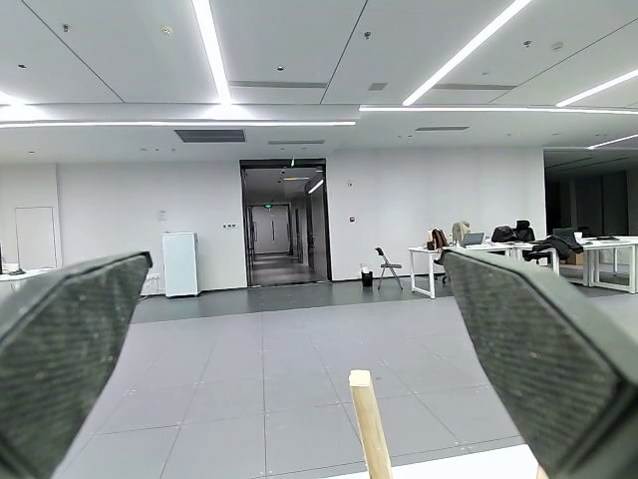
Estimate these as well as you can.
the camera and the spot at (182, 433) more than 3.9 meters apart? No
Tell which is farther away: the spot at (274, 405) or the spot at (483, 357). The spot at (274, 405)
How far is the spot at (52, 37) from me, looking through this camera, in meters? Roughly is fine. 2.1 meters
